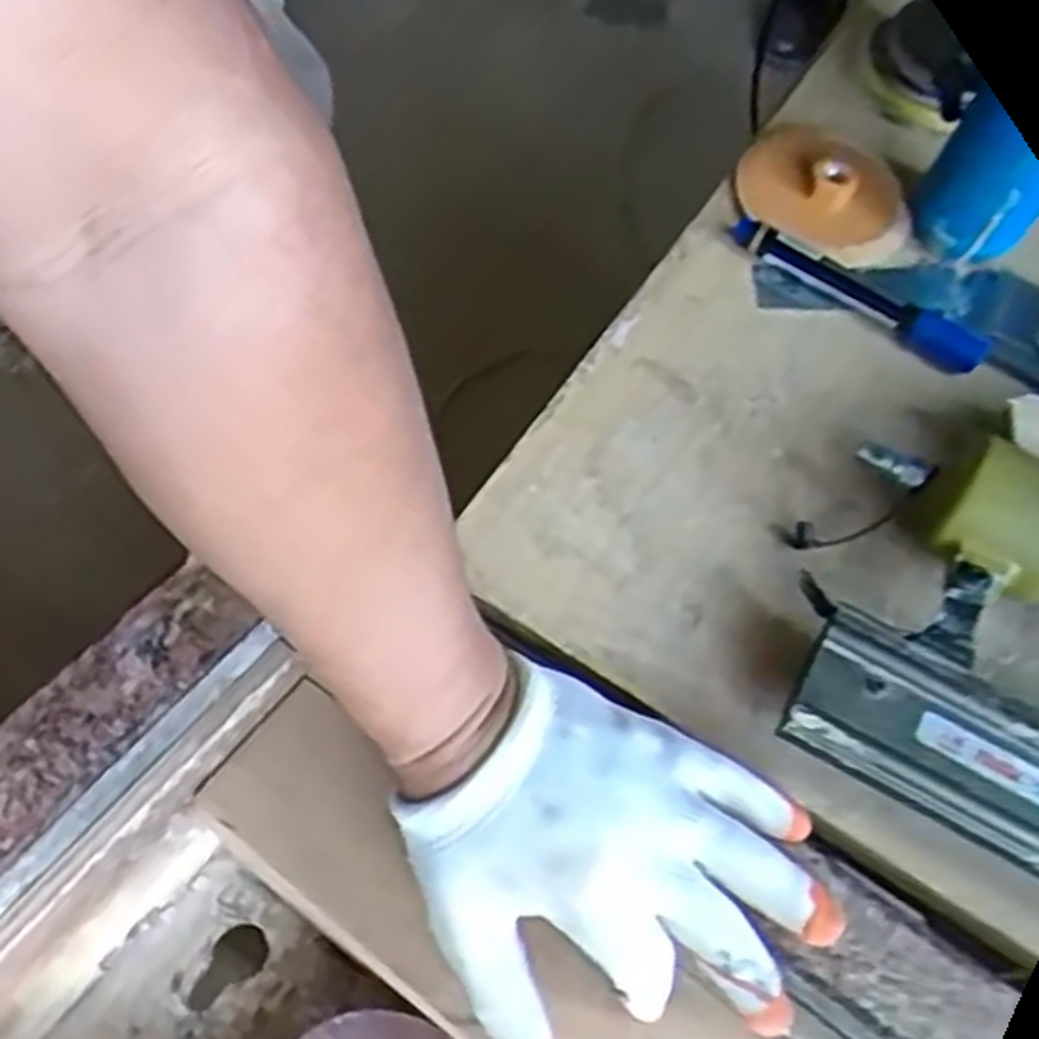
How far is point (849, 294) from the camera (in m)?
0.545
